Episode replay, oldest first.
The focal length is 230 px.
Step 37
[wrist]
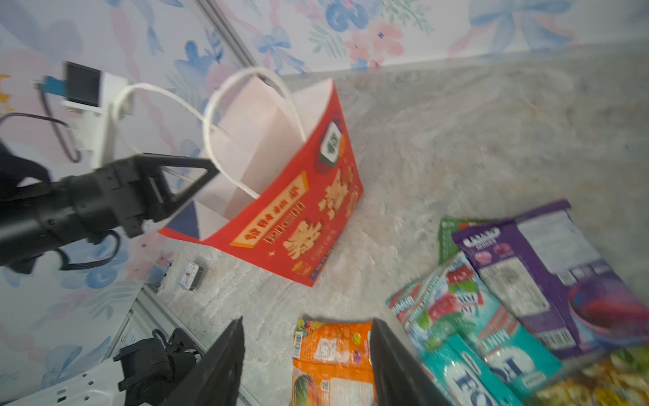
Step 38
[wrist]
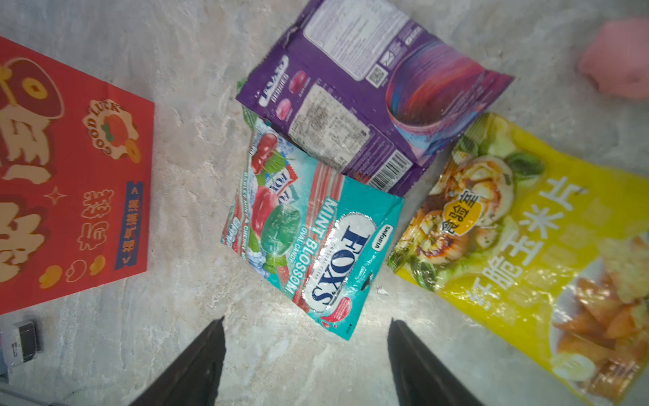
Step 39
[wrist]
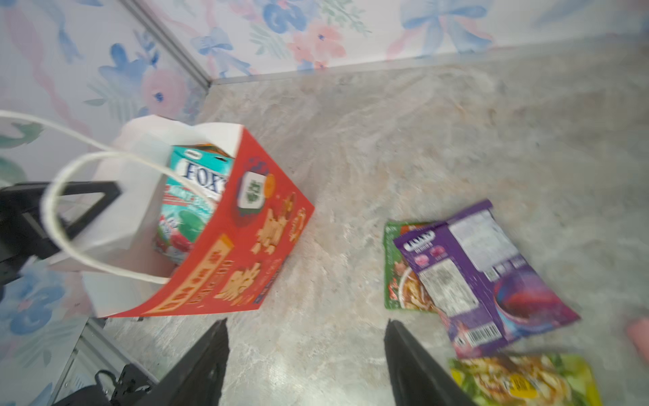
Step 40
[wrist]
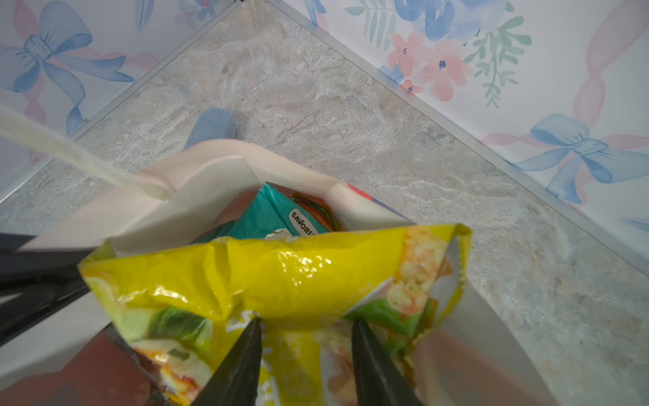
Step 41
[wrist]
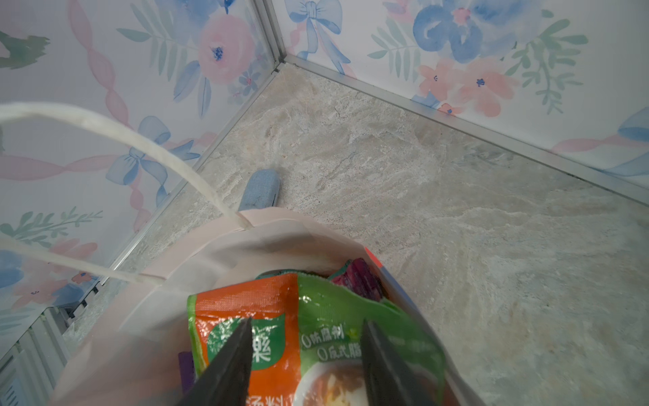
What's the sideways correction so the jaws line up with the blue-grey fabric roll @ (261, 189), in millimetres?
77 left

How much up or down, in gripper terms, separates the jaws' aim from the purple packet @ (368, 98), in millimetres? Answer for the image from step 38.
76 up

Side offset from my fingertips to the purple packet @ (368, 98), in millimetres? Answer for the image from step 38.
49 right

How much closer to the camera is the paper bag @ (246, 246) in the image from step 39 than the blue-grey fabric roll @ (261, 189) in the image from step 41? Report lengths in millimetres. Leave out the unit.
143

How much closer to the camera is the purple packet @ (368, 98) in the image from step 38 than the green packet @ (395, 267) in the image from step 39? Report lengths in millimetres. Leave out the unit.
174

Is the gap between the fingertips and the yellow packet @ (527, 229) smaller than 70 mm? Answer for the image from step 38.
no

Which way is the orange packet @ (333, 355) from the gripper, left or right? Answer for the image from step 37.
right

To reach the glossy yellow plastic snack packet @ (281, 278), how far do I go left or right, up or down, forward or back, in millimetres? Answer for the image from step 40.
8 left, then 29 up, then 0 back

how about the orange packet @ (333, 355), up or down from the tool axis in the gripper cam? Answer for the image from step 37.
down

